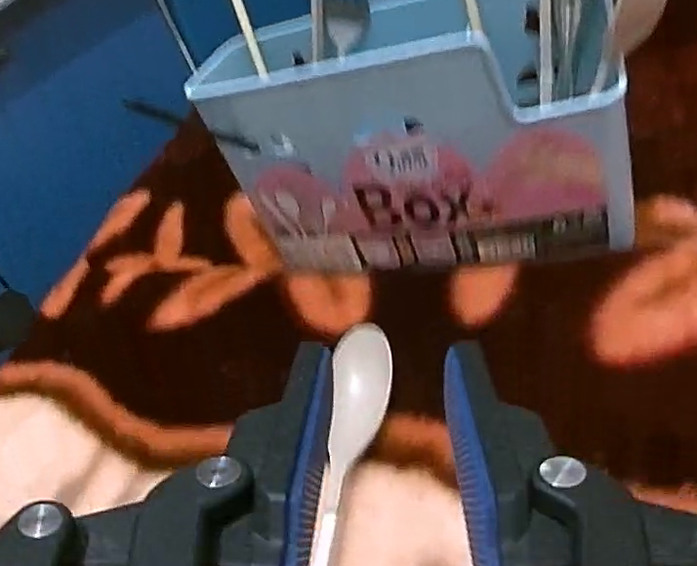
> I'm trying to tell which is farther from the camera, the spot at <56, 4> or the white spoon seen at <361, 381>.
the spot at <56, 4>
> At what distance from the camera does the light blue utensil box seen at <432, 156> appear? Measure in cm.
about 23.7 cm
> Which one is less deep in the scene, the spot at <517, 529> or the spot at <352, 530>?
the spot at <517, 529>
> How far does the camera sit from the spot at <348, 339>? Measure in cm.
about 25.0 cm
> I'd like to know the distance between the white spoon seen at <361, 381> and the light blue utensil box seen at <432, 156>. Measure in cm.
about 9.5 cm
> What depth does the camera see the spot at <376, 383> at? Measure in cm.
about 23.4 cm
